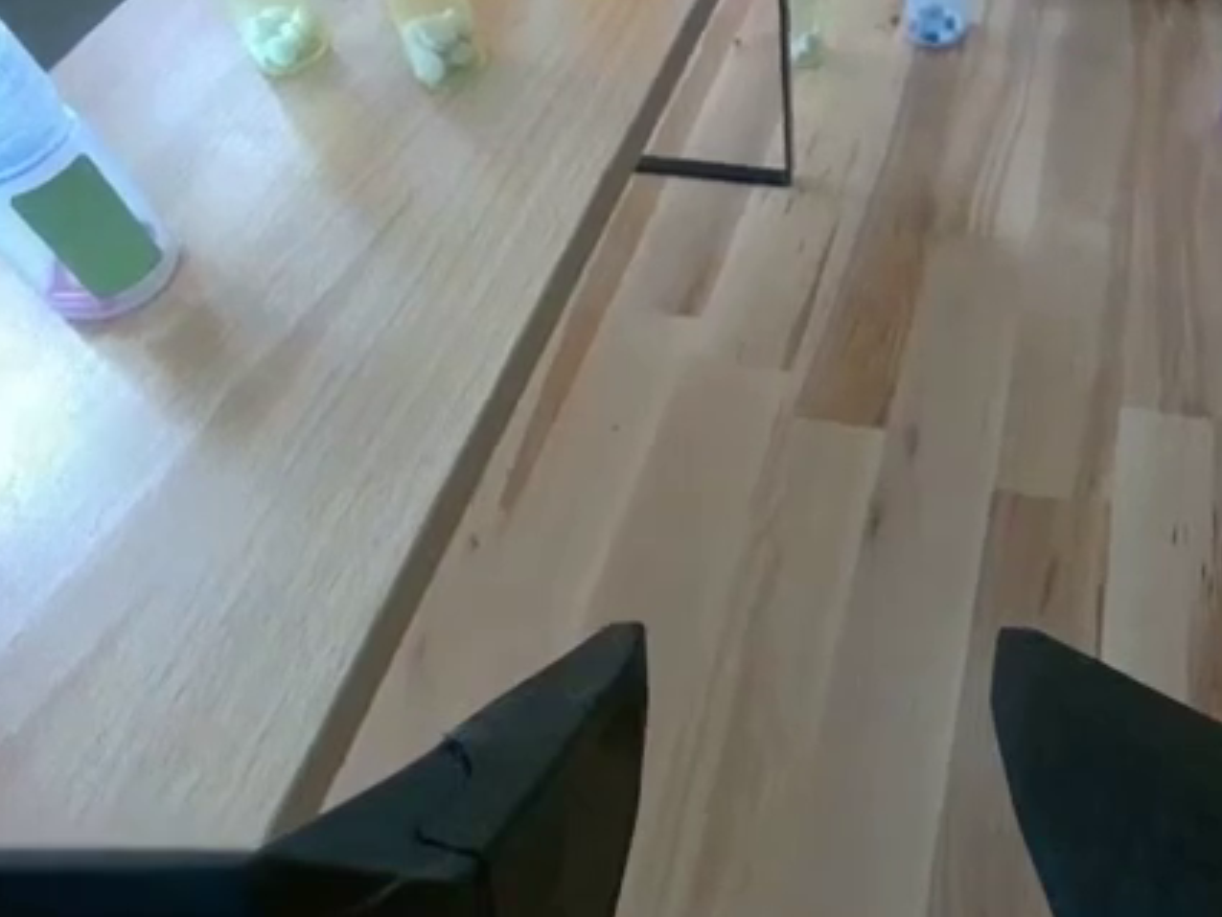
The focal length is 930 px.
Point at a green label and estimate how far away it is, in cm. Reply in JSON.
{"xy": [73, 211], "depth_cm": 20.5}
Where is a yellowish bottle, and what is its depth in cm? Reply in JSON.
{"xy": [444, 61], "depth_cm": 26.8}
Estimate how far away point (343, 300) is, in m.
0.224
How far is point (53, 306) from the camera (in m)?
0.219
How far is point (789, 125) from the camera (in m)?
0.426
